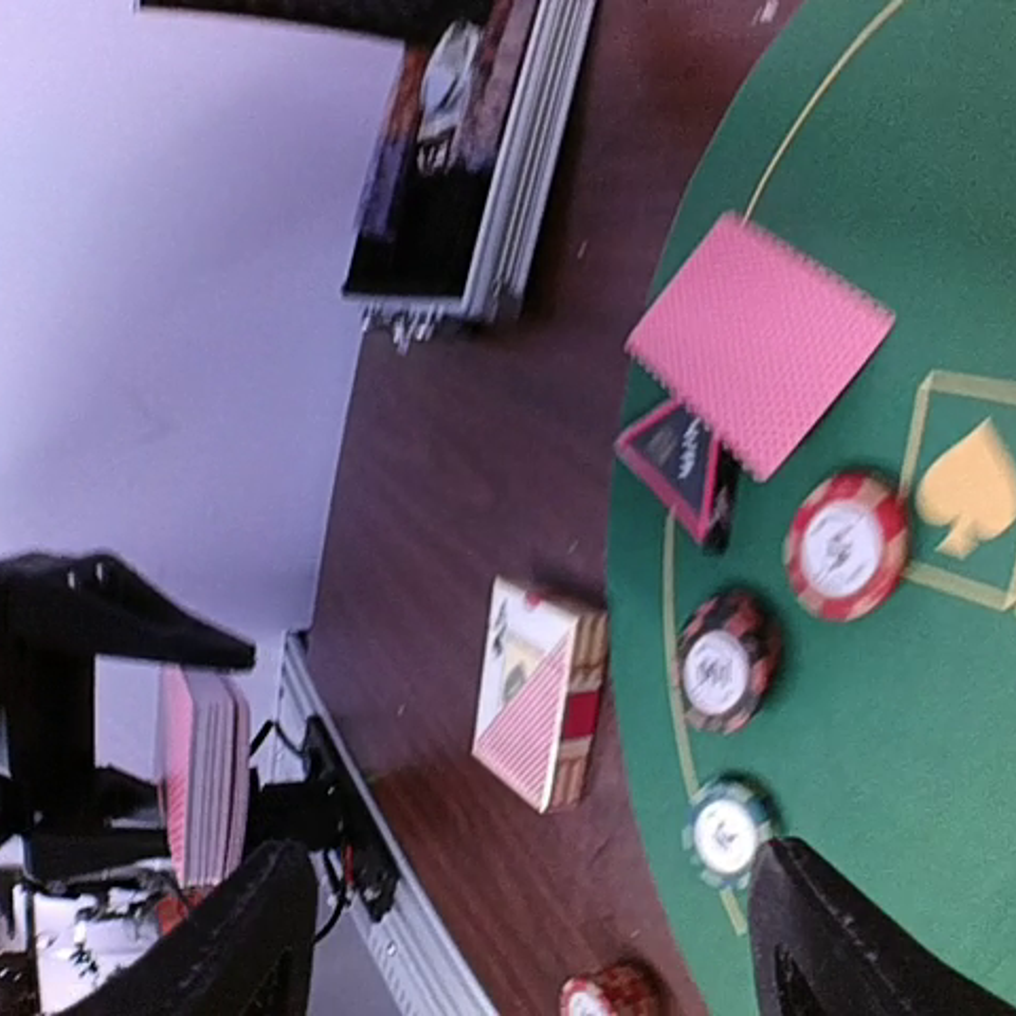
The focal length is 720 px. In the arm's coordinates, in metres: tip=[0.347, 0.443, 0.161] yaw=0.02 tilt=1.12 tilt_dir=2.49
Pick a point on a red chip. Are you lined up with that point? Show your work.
Red chip: at (845, 549)
Spot straight below the gripper: (968, 742)
Error right in the image ≈ -0.031 m
Error up in the image ≈ 0.057 m
Image right, in the arm's axes = (cos(yaw), sin(yaw)) = (cos(0.02), sin(0.02)) = (1.000, 0.020)
Image up, in the arm's axes = (-sin(yaw), cos(yaw)) = (-0.020, 1.000)
Move = error right × image right + error up × image up = -0.031 × (1.000, 0.020) + 0.057 × (-0.020, 1.000) = (-0.032, 0.056) m
Target = tip + move = (0.347, 0.443) + (-0.032, 0.056) = (0.315, 0.499) m
Length of the move = √((-0.032)² + 0.056²) = 0.064 m
Lined up (within 0.02 m)? 0.064 ≥ 0.02, so no
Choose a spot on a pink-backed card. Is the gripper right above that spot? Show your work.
Pink-backed card: at (756, 337)
Spot straight below the gripper: (968, 742)
Error right in the image ≈ -0.055 m
Error up in the image ≈ 0.130 m
Image right, in the arm's axes = (cos(yaw), sin(yaw)) = (cos(0.02), sin(0.02)) = (1.000, 0.020)
Image up, in the arm's axes = (-sin(yaw), cos(yaw)) = (-0.020, 1.000)
Move = error right × image right + error up × image up = -0.055 × (1.000, 0.020) + 0.130 × (-0.020, 1.000) = (-0.058, 0.129) m
Target = tip + move = (0.347, 0.443) + (-0.058, 0.129) = (0.289, 0.572) m
Length of the move = √((-0.058)² + 0.129²) = 0.141 m
Lined up (within 0.02 m)? 0.141 ≥ 0.02, so no
